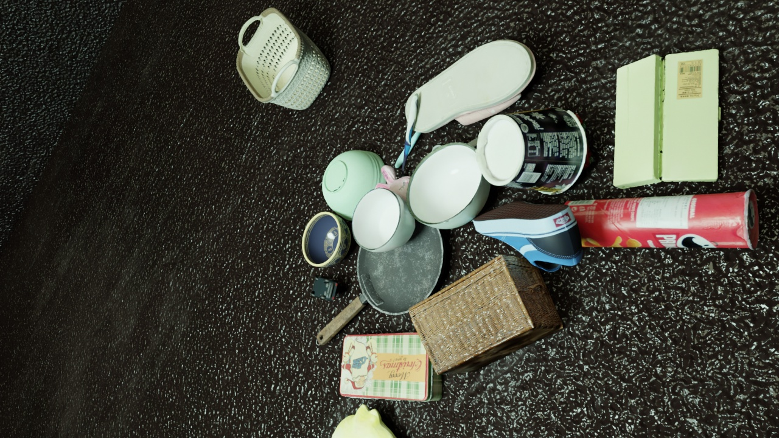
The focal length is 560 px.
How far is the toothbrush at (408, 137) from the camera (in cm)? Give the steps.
Edges: (411, 95), (403, 170)
True size parallel to the image plane ≈ 14.4 cm
Size in pixels = √((411 − 403)² + (170 − 95)²) = 75 px
Depth = focal length × true size / size in pixels = 560 × 14.4 / 75 = 107.5 cm
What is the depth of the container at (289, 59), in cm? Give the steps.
Edges: (241, 27), (317, 96)
True size parallel to the image plane ≈ 24.6 cm
Size in pixels = √((317 − 241)² + (96 − 27)²) = 103 px
Depth = focal length × true size / size in pixels = 560 × 24.6 / 103 = 133.7 cm
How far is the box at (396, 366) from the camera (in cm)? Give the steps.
Edges: (340, 377), (441, 377)
True size parallel to the image plane ≈ 17.9 cm
Size in pixels = 441 − 340 = 101 px
Depth = focal length × true size / size in pixels = 560 × 17.9 / 101 = 99.2 cm
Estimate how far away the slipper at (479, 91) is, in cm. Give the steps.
Edges: (409, 99), (531, 51)
True size parallel to the image plane ≈ 23.3 cm
Size in pixels = √((531 − 409)² + (99 − 51)²) = 131 px
Depth = focal length × true size / size in pixels = 560 × 23.3 / 131 = 99.6 cm
